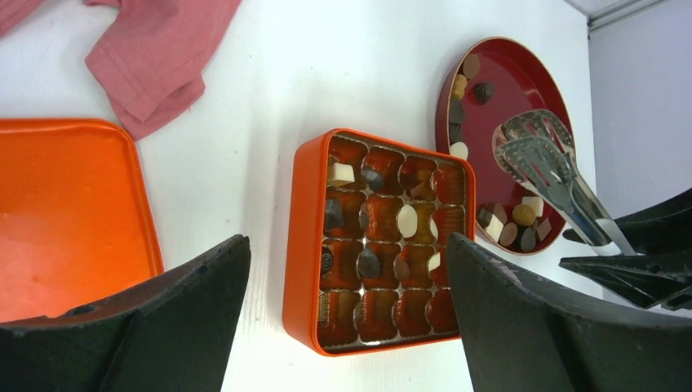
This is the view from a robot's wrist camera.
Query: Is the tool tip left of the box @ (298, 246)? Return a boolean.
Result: false
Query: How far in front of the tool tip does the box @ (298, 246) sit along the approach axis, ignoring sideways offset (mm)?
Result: 78
